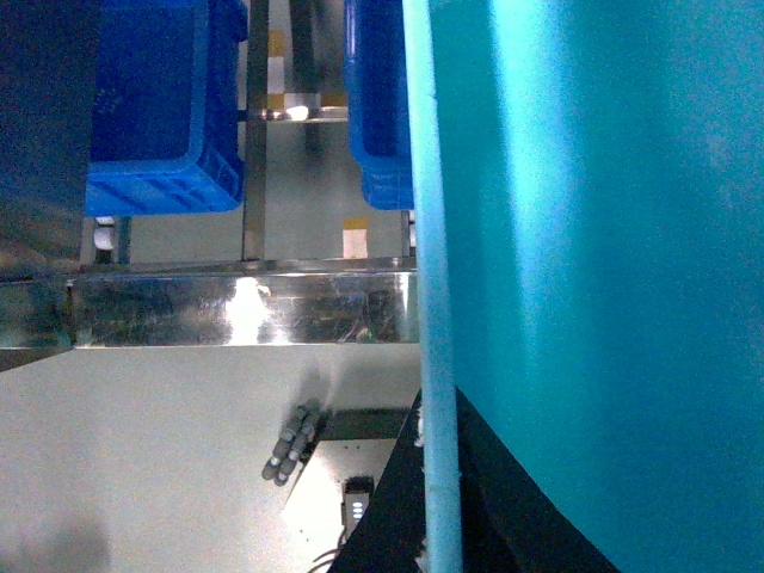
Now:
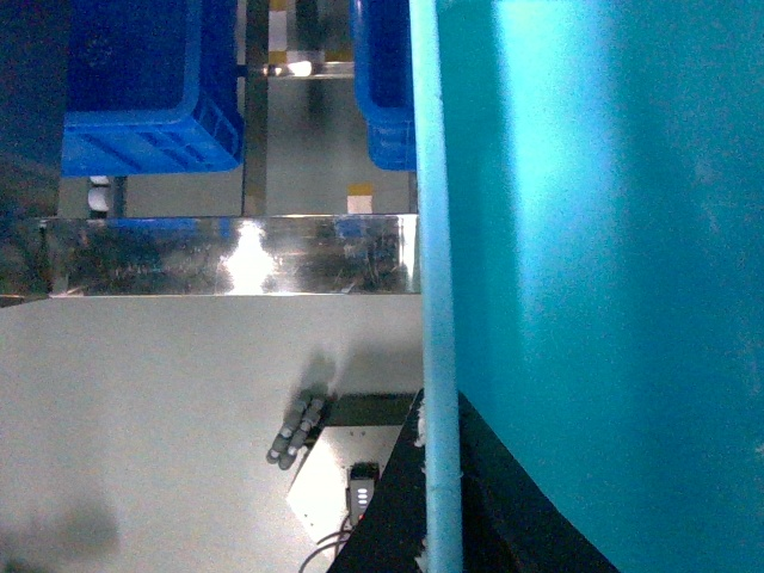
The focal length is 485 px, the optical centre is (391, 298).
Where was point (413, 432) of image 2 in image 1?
on the gripper
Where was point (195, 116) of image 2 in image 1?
[199, 164]
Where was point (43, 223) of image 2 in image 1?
[70, 283]
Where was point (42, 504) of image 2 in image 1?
[36, 524]
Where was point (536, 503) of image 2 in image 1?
on the gripper
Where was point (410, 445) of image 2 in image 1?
on the gripper
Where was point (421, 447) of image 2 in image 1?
on the gripper
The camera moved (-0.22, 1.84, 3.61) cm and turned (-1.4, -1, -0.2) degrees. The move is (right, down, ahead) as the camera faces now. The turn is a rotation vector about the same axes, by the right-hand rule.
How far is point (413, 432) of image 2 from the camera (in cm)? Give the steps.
In image 1: it moves with the camera, so can't triangulate
Depth ≈ 7.8 cm
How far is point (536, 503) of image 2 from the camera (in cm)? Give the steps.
In image 1: it moves with the camera, so can't triangulate
Depth ≈ 6.9 cm
